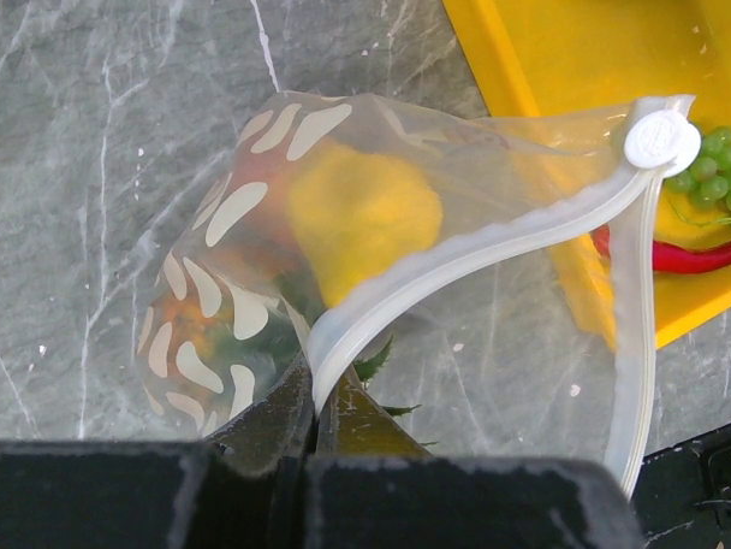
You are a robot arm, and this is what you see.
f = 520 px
Prompt: Suppose you drive the end effector forward by 10 inches. Would you still come up short of the red chili?
Response: nope

Prompt: what sideways move puts the gripper in line with the yellow tray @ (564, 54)? [inches]
Response: right: 6.9 inches

Prompt: how far do I still have to push forward to be even with the yellow tray
[inches]
Response: 12.8 inches

Prompt: Looking at the gripper, is the red chili off to its left or its right?
Response: right

